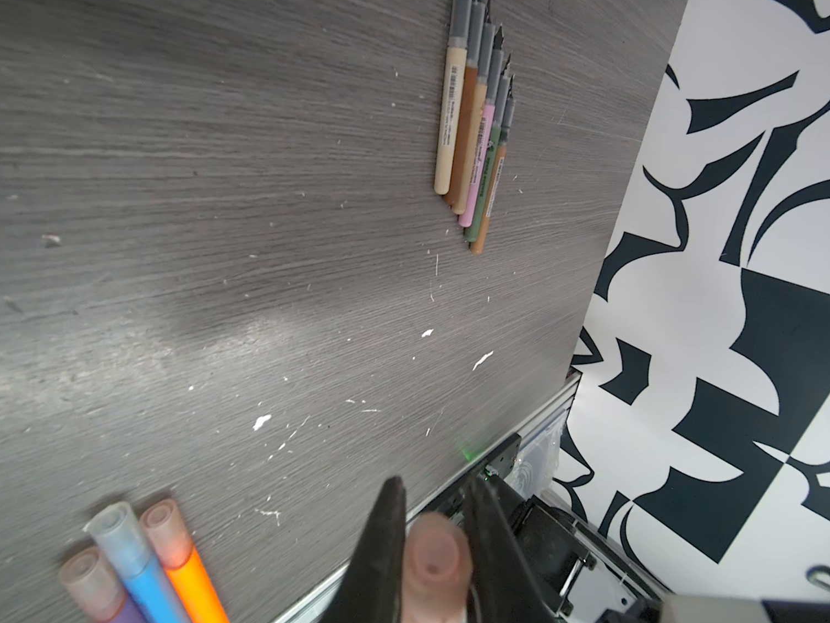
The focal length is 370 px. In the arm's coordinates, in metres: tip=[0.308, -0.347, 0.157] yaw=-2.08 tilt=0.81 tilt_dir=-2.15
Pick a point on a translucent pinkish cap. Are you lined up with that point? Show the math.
Translucent pinkish cap: at (90, 581)
Going straight down, the gripper lands at: (223, 301)
Error right in the picture ≈ -0.088 m
Error up in the picture ≈ -0.098 m
Picture right, in the arm's axes = (cos(yaw), sin(yaw)) = (cos(-2.08), sin(-2.08)) = (-0.487, -0.873)
Picture up, in the arm's axes = (-sin(yaw), cos(yaw)) = (0.873, -0.487)
Move = error right * picture right + error up * picture up = -0.088 * (-0.487, -0.873) + (-0.098) * (0.873, -0.487) = (-0.043, 0.125) m
Goal = tip + move = (0.308, -0.347) + (-0.043, 0.125) = (0.265, -0.222) m
Length of the move = sqrt((-0.043)^2 + 0.125^2) = 0.132 m
Lined up (within 0.02 m)? 0.132 >= 0.02, so no
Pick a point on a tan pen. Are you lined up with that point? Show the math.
Tan pen: at (460, 51)
Going straight down, the gripper lands at: (223, 301)
Error right in the picture ≈ 0.152 m
Error up in the picture ≈ 0.099 m
Picture right, in the arm's axes = (cos(yaw), sin(yaw)) = (cos(-2.08), sin(-2.08)) = (-0.487, -0.873)
Picture up, in the arm's axes = (-sin(yaw), cos(yaw)) = (0.873, -0.487)
Move = error right * picture right + error up * picture up = 0.152 * (-0.487, -0.873) + 0.099 * (0.873, -0.487) = (0.012, -0.181) m
Goal = tip + move = (0.308, -0.347) + (0.012, -0.181) = (0.320, -0.528) m
Length of the move = sqrt(0.012^2 + (-0.181)^2) = 0.181 m
Lined up (within 0.02 m)? 0.181 >= 0.02, so no
